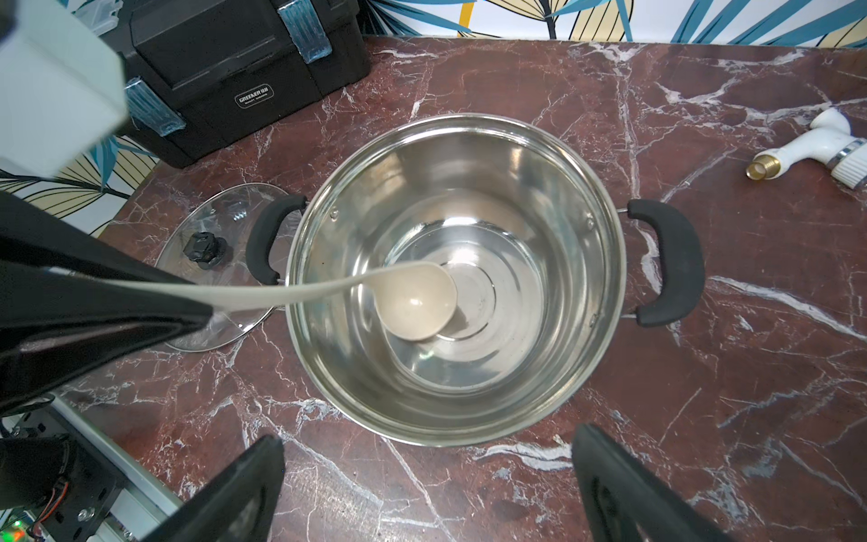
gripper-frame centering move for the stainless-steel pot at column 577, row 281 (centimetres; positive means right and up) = [+11.7, -2.8]
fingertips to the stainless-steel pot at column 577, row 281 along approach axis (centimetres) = 14.7
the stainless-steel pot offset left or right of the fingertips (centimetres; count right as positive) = +11.7
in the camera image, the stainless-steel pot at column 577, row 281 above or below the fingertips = above
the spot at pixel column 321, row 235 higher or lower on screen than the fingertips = higher
